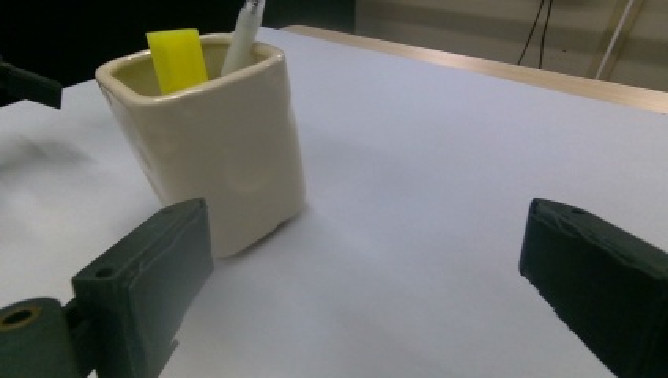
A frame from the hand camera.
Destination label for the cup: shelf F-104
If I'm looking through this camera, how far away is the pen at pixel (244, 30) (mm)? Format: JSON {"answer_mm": 180}
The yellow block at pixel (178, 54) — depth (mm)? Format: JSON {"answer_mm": 164}
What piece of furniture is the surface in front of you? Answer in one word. Table
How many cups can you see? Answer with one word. One
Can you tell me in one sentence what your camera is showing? A cream-coloured cup holding a yellow object and a pen-like item stands on a white tabletop, with dark gripper fingers on either side of the view.
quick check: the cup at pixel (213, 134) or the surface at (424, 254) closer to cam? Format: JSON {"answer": "cup at pixel (213, 134)"}
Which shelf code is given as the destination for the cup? Shelf F-104
